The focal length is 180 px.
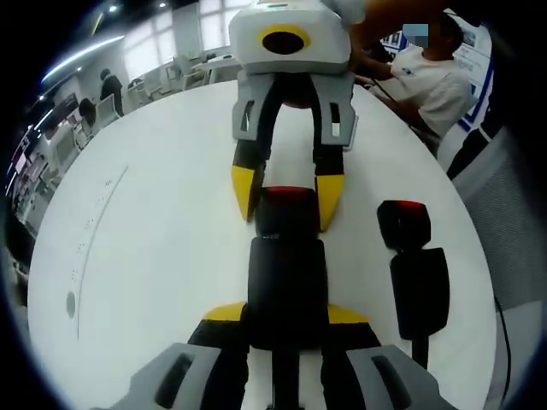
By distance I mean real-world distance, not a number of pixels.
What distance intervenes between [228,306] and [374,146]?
28.2cm

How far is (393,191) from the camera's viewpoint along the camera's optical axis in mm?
188

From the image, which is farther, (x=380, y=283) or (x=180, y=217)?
(x=180, y=217)

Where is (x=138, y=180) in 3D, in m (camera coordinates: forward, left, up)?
(0.199, 0.207, 0.058)

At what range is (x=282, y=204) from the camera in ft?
0.462

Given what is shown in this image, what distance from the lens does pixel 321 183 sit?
0.133m

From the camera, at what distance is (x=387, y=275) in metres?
0.135

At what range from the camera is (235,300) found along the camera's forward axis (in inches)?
4.93

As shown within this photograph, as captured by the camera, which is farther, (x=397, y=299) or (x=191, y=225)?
(x=191, y=225)

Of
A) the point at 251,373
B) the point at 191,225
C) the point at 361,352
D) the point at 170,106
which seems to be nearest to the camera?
the point at 361,352

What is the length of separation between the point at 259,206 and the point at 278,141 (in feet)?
0.440

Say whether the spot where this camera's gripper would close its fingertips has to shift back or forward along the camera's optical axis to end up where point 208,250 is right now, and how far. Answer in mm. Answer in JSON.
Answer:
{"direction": "forward", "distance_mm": 31}

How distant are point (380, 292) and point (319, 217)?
0.274 ft

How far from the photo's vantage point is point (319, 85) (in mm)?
107

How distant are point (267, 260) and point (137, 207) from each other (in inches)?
7.28

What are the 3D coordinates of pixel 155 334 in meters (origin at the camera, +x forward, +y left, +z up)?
(0.102, 0.106, -0.095)

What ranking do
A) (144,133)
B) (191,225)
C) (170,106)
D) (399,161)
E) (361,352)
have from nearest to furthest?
(361,352), (191,225), (399,161), (144,133), (170,106)

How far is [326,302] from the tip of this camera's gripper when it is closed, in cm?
3.1

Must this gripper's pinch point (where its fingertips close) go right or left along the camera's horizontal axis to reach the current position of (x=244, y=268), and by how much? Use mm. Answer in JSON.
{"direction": "left", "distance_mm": 33}

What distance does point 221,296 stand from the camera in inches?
4.97

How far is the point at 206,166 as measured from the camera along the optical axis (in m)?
0.206

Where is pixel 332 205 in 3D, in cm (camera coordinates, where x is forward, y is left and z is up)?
(13.9, -4.0, 1.2)

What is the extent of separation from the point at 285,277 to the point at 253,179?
0.081 meters

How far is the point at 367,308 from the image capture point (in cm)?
12.0

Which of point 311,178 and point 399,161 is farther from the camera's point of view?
point 399,161

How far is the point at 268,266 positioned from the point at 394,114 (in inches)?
19.21

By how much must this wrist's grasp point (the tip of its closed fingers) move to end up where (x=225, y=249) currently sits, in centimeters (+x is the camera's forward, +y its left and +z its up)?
(3.2, 5.1, 3.4)
